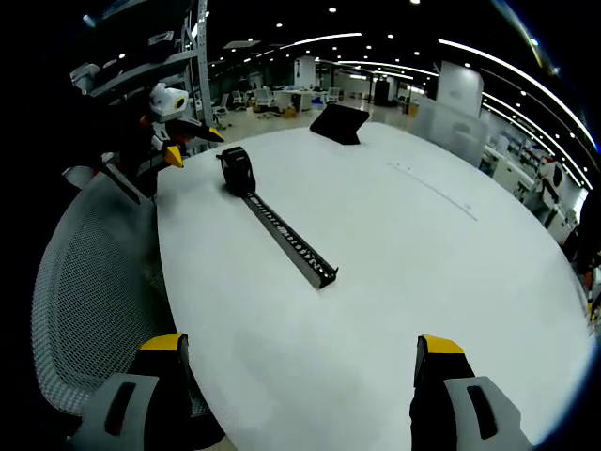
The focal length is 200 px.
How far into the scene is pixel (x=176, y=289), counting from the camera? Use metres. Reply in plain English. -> Close to 0.212 m.
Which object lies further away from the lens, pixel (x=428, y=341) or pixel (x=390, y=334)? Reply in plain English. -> Pixel (x=390, y=334) is deeper.
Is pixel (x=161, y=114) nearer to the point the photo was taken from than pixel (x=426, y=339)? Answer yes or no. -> no
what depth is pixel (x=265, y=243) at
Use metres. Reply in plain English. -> Estimated at 0.270 m.
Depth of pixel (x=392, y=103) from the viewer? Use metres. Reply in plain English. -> Depth: 4.319 m.
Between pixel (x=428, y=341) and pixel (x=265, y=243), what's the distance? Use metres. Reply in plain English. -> Somewhere around 0.227 m.
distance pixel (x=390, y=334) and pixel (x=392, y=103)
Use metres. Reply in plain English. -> ~6.270 m
